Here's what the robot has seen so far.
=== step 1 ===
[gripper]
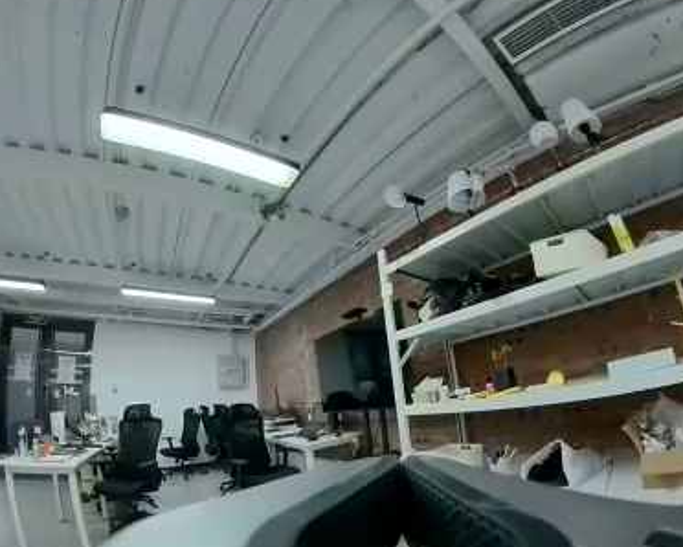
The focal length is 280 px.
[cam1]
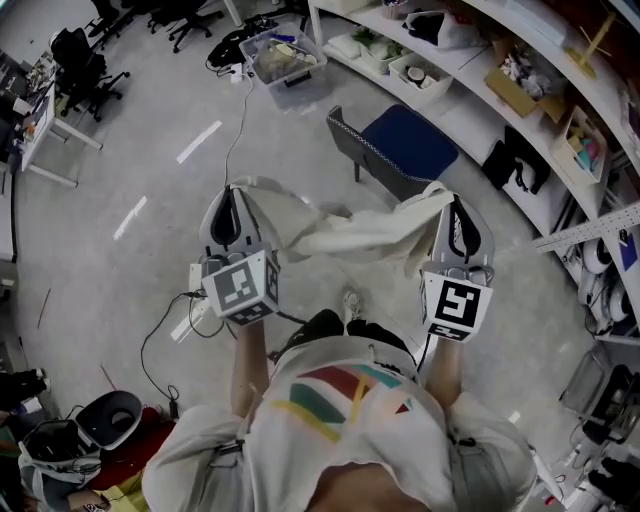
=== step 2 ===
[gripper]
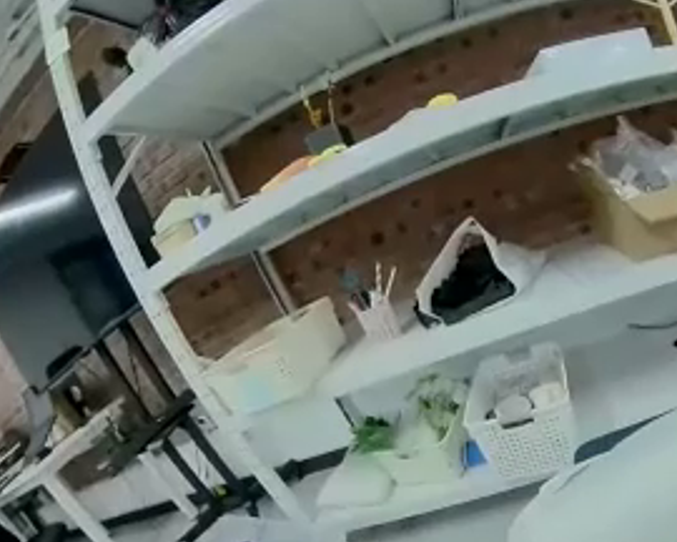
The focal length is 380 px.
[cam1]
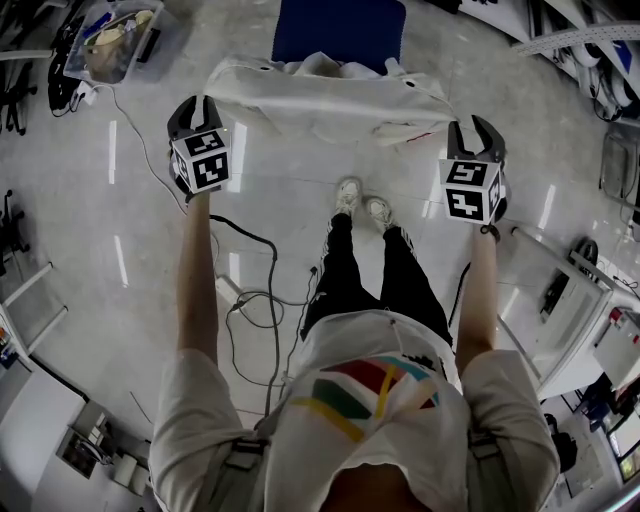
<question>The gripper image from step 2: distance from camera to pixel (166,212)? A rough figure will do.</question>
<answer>about 1.0 metres</answer>
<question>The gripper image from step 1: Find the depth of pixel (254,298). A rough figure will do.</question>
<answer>about 4.2 metres</answer>
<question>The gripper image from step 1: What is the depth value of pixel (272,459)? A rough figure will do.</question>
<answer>about 2.6 metres</answer>
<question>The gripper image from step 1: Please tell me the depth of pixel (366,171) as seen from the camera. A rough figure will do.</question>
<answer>about 2.3 metres</answer>
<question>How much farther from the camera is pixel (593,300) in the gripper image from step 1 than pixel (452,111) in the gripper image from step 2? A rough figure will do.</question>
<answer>0.4 metres</answer>
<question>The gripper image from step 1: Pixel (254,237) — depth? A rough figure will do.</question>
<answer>about 3.1 metres</answer>
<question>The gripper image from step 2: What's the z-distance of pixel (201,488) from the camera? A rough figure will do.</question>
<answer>about 1.7 metres</answer>
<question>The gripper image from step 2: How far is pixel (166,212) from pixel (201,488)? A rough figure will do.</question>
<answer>about 1.3 metres</answer>
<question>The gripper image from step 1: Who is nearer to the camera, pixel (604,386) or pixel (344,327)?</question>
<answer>pixel (604,386)</answer>
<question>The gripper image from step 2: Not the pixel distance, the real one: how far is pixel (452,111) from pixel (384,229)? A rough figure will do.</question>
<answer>about 0.8 metres</answer>
